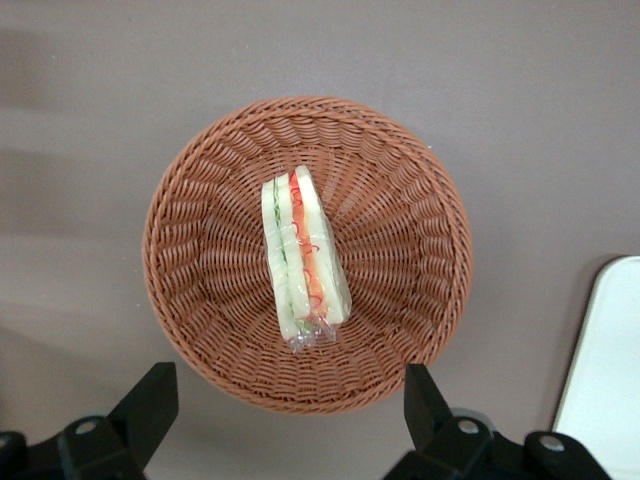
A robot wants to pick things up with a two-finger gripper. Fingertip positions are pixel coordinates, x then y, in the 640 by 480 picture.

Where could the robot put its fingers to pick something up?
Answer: [[253, 286], [355, 263]]

